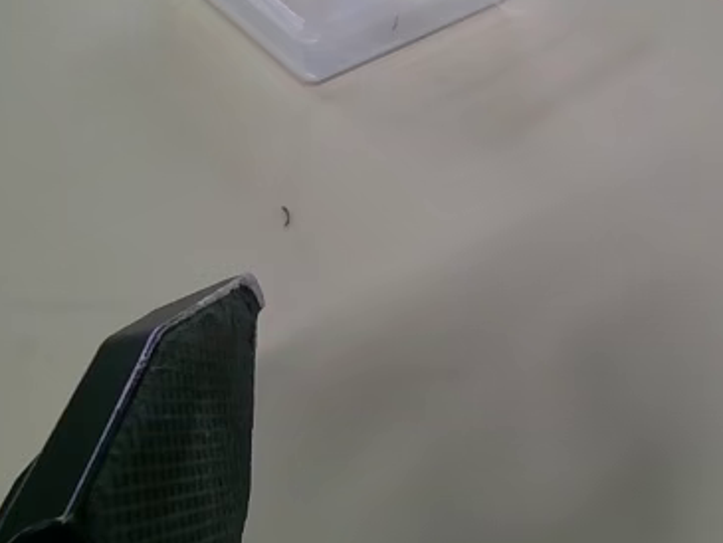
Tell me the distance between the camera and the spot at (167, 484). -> 7.5 centimeters
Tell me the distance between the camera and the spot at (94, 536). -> 6.5 centimeters
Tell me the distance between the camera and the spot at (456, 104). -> 21.1 centimeters
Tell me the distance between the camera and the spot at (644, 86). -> 22.5 centimeters
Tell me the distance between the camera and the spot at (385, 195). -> 18.7 centimeters
